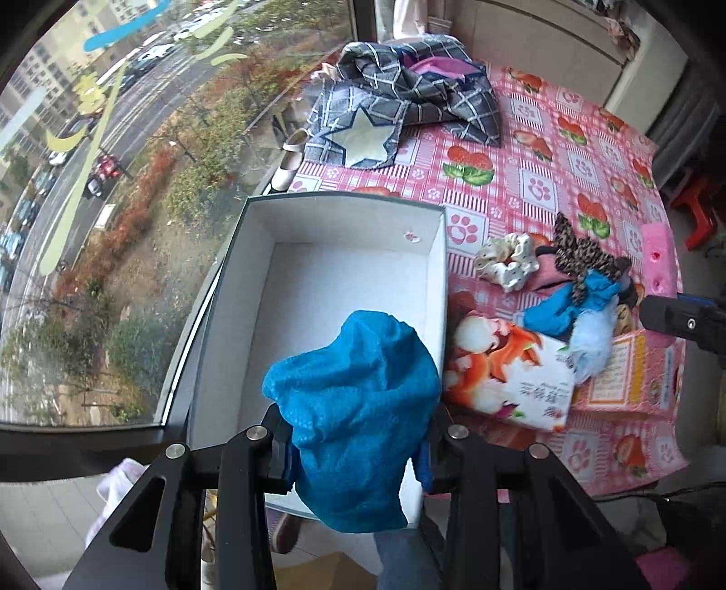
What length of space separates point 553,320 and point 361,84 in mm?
502

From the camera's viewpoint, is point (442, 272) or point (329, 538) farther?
point (329, 538)

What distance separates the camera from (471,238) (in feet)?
1.10

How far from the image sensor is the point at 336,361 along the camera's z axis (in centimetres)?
7.8

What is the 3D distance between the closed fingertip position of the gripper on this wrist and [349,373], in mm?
58

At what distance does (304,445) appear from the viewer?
0.07 m

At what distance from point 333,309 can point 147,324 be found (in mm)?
943

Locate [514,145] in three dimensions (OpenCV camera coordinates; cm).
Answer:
(28.3, -29.2, 37.6)

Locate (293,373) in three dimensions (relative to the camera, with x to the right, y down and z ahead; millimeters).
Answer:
(-17, 18, 75)

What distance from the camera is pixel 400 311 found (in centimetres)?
31.4

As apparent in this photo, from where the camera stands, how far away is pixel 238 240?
0.26m

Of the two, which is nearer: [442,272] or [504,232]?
[442,272]

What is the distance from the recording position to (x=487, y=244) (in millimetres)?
292

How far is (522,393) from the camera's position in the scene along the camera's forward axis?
0.719ft

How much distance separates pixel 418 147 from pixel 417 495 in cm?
45.4

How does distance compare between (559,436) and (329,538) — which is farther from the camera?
(329,538)

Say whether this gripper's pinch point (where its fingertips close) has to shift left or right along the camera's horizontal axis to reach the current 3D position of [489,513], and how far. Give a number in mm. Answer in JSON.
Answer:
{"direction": "right", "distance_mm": 31}

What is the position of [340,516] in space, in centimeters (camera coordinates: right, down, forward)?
(-0.5, 6.7, 7.2)

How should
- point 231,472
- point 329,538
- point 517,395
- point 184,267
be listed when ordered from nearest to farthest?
point 231,472, point 517,395, point 329,538, point 184,267

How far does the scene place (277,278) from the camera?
33.6 centimetres

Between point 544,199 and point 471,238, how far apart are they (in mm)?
168

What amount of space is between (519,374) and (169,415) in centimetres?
88.8

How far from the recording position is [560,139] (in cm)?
37.6

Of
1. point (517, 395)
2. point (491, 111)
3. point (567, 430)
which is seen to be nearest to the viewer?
point (517, 395)

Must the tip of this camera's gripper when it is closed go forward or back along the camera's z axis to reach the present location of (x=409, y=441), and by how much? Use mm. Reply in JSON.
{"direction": "back", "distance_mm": 56}

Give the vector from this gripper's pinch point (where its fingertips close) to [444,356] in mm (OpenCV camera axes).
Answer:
(80, 8, 108)

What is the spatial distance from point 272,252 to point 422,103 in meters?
0.35
